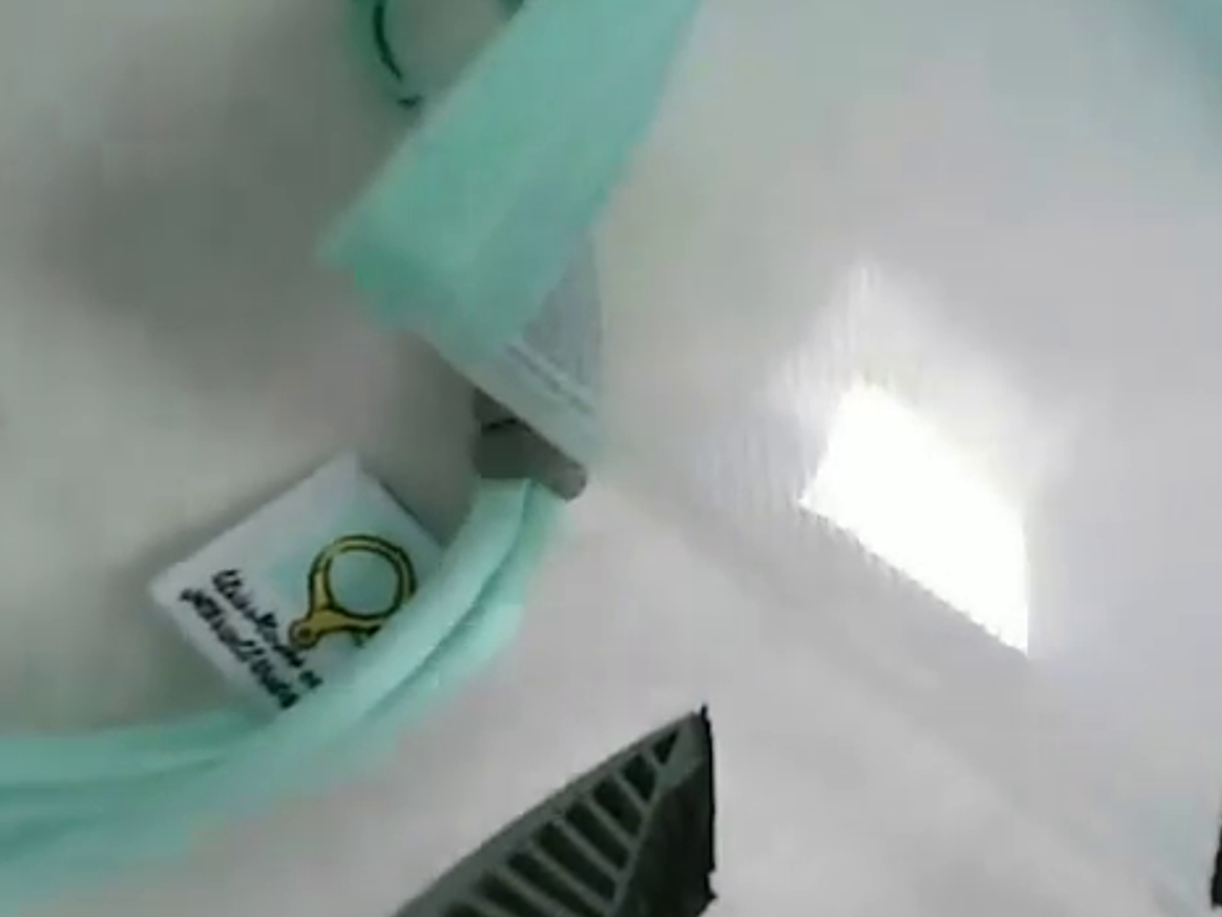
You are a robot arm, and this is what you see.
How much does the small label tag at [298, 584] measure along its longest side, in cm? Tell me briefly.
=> Lengthwise, the small label tag at [298, 584] comes in at around 2.8 centimeters.
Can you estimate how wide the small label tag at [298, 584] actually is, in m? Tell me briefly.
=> The estimated width of the small label tag at [298, 584] is 0.020 meters.
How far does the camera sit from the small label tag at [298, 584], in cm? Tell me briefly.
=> The distance from the camera to the small label tag at [298, 584] is 14.6 centimeters.
